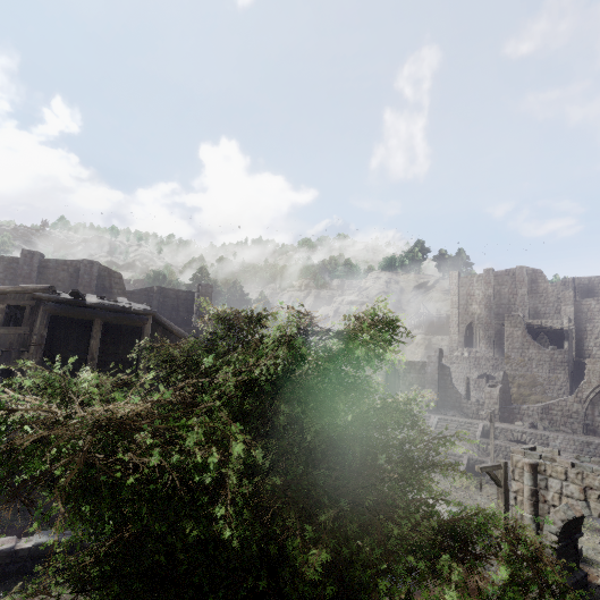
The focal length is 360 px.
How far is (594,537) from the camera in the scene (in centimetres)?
1876

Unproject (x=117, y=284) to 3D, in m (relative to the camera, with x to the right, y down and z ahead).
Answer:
(-15.89, -1.39, 31.87)

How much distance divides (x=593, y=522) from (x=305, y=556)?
25109 mm

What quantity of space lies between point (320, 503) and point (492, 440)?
993 inches

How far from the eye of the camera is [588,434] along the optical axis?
28200 mm

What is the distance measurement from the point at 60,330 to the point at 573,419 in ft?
121

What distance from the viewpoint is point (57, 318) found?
747 inches

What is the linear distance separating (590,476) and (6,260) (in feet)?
127

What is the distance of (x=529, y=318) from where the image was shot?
49.2 metres

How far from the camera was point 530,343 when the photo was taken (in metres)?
40.5

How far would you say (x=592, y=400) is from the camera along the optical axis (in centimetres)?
2837

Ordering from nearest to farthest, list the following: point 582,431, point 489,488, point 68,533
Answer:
point 68,533
point 489,488
point 582,431

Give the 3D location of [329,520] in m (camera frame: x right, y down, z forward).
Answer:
(0.30, 2.23, 3.67)

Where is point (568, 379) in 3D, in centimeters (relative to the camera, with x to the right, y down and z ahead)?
(2824, 833, 3767)

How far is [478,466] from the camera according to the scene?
489 inches

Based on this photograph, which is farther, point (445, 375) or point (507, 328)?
point (507, 328)

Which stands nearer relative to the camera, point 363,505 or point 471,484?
point 363,505

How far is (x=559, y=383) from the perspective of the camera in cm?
3808

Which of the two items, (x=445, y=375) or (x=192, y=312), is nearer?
(x=445, y=375)

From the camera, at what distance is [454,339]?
54.9 meters

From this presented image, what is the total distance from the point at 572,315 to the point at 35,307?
55213mm

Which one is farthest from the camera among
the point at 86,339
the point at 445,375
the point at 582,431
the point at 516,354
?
the point at 516,354

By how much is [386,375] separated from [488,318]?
72.8ft
